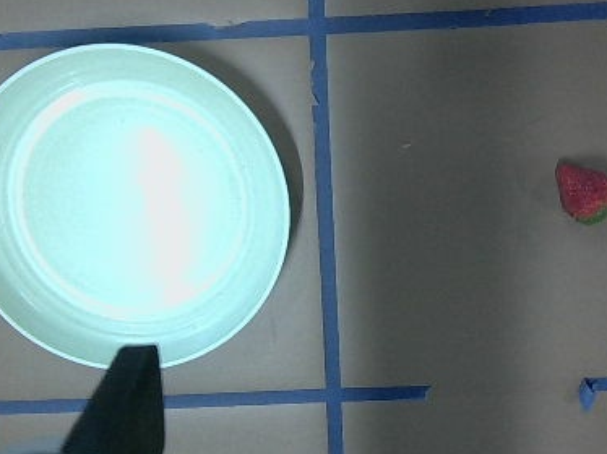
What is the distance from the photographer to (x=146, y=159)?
45.6cm

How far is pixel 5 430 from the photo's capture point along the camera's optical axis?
20.53 inches

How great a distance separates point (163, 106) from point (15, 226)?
119 millimetres

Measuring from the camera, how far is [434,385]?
49.7cm

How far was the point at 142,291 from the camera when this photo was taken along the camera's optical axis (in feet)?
1.57

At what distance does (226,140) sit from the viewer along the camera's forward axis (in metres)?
0.45

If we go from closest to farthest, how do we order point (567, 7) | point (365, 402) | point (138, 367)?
point (138, 367) < point (567, 7) < point (365, 402)

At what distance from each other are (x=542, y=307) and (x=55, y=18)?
34.4 cm

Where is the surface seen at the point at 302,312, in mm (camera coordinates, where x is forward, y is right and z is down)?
(487, 0, 54)

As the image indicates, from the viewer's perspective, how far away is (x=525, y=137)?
449mm

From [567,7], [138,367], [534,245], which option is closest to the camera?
[138,367]

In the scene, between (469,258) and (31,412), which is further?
(31,412)

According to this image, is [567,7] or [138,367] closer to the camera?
[138,367]

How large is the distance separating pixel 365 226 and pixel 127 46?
0.18m

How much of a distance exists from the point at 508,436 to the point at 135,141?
30.7 cm

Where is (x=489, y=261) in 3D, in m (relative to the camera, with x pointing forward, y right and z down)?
(0.472, 0.116, 0.022)

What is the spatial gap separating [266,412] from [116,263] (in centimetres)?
13.9

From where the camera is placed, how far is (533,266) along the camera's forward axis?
47.2 cm

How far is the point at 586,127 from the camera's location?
1.462 feet

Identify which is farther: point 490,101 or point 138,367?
point 490,101

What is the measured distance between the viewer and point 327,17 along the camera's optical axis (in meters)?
0.43

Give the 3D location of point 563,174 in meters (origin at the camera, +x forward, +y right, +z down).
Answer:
(0.443, 0.154, -0.031)

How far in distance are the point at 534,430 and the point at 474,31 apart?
26.3cm
